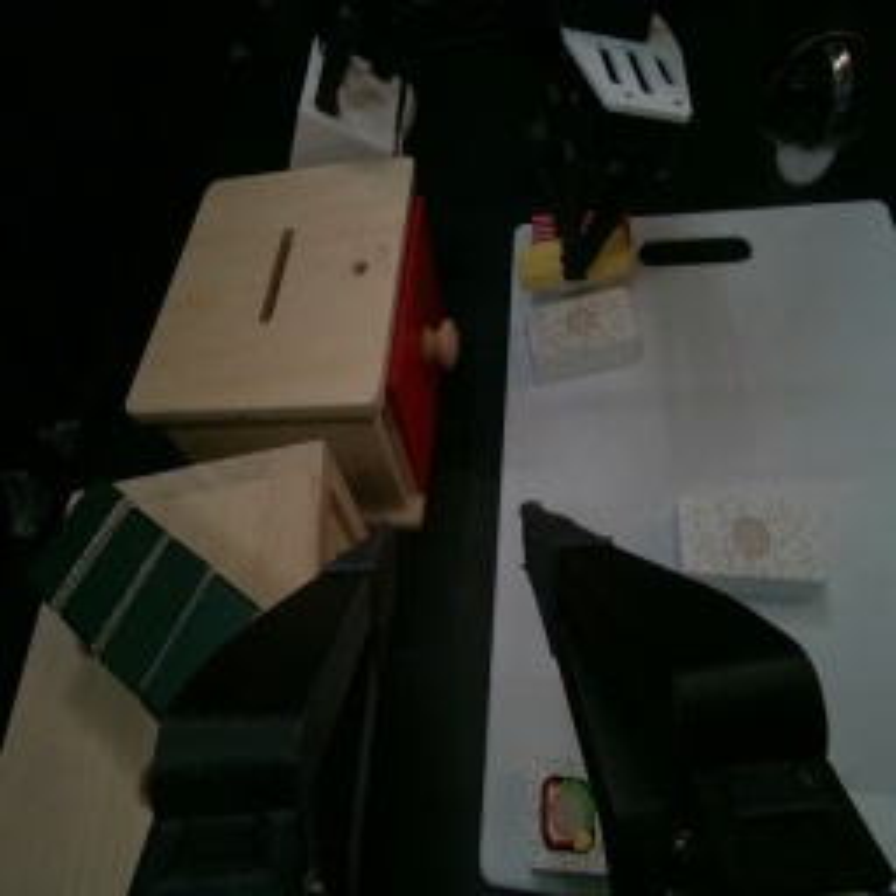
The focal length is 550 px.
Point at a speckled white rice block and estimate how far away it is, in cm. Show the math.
Position in the image: (596, 330)
Opposite edges: (534, 346), (636, 321)
Apparent size = sqrt((636 - 534)^2 + (346 - 321)^2) = 105 px
Physical size: about 6.6 cm
Distance from the camera = focal length * physical size / apparent size = 550 * 6.6 / 105 = 34.6 cm
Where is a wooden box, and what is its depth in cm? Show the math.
Position in the image: (299, 306)
Opposite edges: (179, 269), (451, 359)
Apparent size = sqrt((451 - 179)^2 + (359 - 269)^2) = 287 px
Physical size: about 17.0 cm
Distance from the camera = focal length * physical size / apparent size = 550 * 17.0 / 287 = 32.6 cm
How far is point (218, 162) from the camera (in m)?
0.54
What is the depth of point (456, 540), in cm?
34.2
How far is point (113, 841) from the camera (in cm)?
18.3
